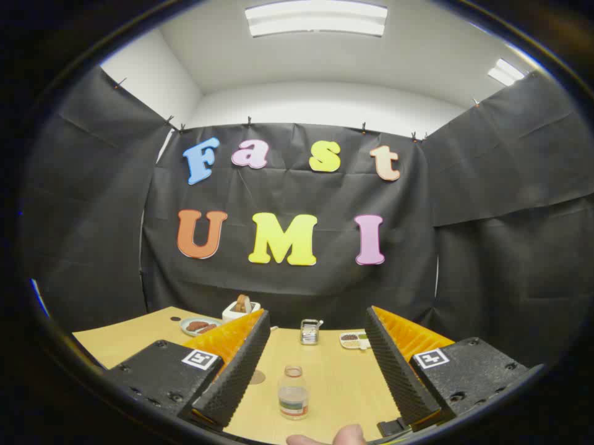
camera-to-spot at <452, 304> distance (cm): 76
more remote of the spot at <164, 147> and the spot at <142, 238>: spot at <164, 147>
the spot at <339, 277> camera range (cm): 98
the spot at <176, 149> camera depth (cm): 132
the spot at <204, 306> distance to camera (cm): 97
